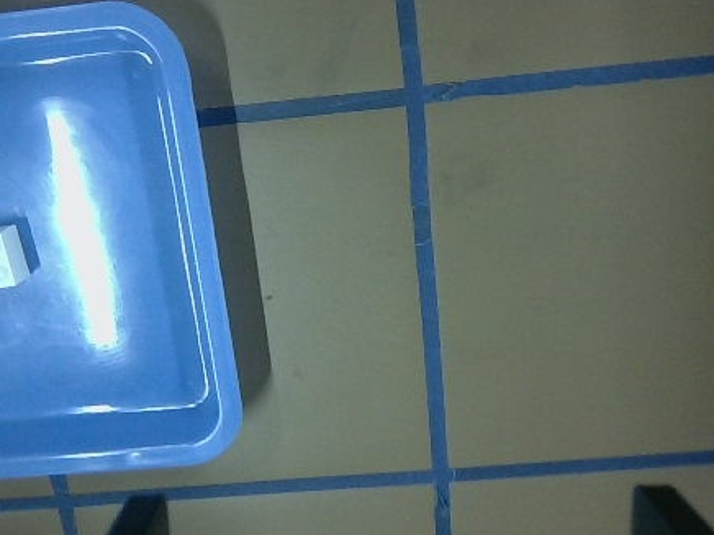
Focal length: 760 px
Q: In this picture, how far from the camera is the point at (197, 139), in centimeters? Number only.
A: 38.8
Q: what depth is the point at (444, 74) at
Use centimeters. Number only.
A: 40.5
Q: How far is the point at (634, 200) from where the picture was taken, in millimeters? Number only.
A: 426
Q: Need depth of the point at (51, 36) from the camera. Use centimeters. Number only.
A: 37.4
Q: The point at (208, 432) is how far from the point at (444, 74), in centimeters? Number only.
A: 24.5
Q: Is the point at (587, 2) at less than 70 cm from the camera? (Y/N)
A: Y
